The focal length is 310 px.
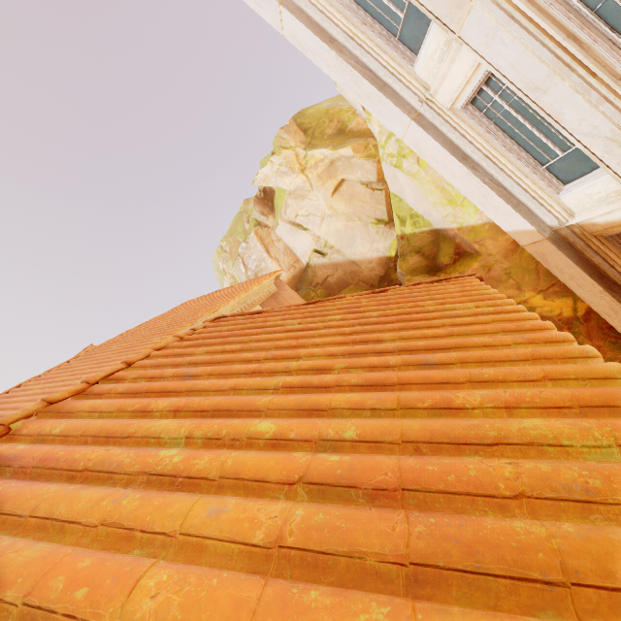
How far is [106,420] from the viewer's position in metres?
1.98

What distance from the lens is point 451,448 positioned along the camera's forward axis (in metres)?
1.29

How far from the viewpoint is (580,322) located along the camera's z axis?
332 inches

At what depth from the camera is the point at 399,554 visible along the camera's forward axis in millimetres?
882

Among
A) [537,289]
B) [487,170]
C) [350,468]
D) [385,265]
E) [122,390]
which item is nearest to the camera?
[350,468]

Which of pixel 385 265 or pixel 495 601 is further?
pixel 385 265

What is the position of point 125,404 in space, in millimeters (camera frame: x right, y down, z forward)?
(-1298, 657, 2180)

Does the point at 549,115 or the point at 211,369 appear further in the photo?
the point at 549,115

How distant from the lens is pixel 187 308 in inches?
485

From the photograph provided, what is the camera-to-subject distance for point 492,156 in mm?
6387

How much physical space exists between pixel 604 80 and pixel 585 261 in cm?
380

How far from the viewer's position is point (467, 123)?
631cm

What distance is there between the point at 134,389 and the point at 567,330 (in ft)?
35.3

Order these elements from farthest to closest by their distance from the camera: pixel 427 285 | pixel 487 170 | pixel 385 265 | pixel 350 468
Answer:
1. pixel 385 265
2. pixel 487 170
3. pixel 427 285
4. pixel 350 468

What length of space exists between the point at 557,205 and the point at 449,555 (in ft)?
25.0

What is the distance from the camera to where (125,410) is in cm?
212

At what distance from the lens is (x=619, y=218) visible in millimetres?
5523

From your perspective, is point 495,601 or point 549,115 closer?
point 495,601

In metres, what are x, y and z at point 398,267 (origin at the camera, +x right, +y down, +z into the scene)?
(3.57, -1.76, 12.64)

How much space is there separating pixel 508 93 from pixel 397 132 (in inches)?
96.1

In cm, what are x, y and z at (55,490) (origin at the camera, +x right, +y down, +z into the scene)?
(-114, 80, 139)

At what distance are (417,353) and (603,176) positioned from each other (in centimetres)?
572

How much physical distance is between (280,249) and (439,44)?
17.0m
